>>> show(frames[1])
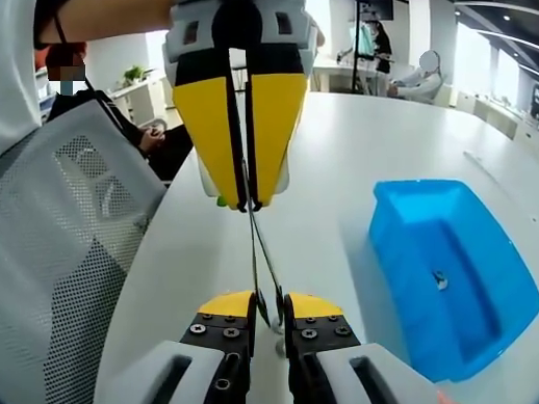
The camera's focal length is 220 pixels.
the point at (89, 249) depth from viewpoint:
7 inches.
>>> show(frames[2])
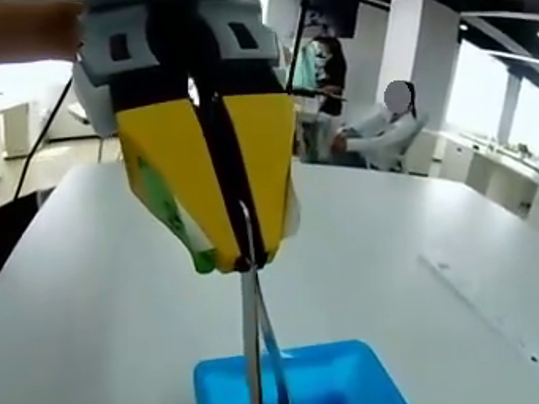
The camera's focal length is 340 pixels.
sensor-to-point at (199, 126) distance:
3 inches.
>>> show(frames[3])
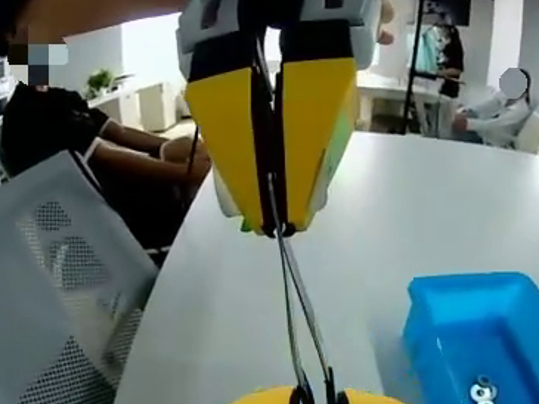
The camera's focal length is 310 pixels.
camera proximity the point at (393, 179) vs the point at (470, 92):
The point at (393, 179).
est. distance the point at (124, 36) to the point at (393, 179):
190 inches.
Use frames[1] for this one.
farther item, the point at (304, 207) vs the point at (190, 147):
The point at (190, 147).
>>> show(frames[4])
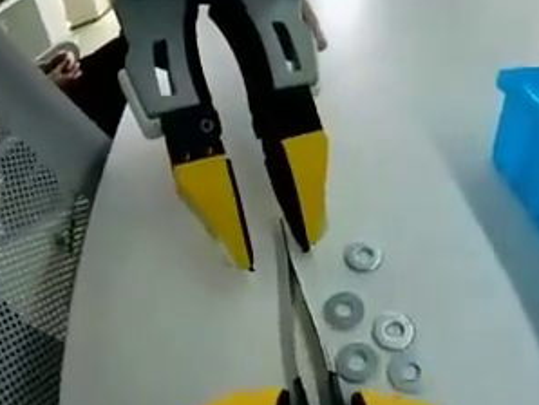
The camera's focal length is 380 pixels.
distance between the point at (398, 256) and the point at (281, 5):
5 inches.
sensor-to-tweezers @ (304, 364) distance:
5 inches.
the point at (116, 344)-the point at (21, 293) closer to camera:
The point at (116, 344).
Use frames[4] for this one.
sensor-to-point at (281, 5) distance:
6 inches.
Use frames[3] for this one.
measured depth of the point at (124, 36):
152 inches.
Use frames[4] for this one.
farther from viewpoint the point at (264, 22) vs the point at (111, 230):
The point at (111, 230).
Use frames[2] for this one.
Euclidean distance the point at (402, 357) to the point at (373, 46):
186 inches.
